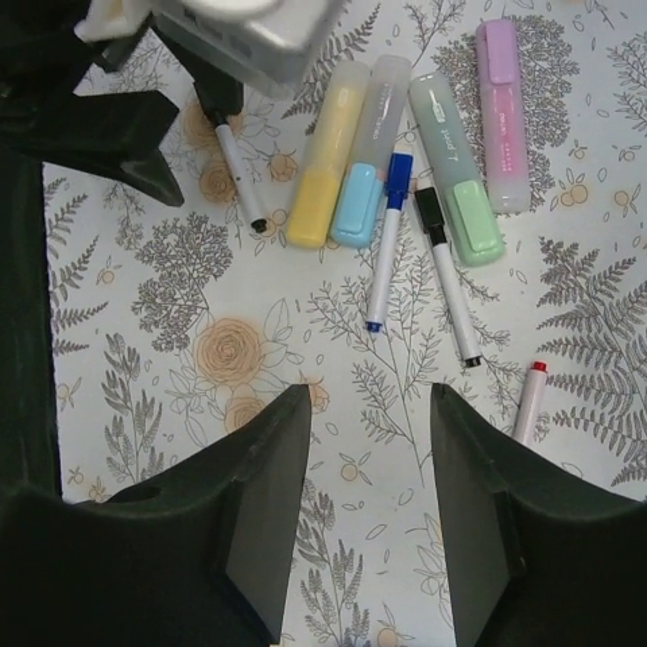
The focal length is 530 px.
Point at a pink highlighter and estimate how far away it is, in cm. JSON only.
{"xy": [510, 192], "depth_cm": 29.7}
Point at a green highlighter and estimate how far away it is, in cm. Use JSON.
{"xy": [473, 225], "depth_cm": 29.1}
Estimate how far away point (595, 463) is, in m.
0.284
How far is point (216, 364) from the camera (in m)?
0.308
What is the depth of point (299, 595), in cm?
28.6
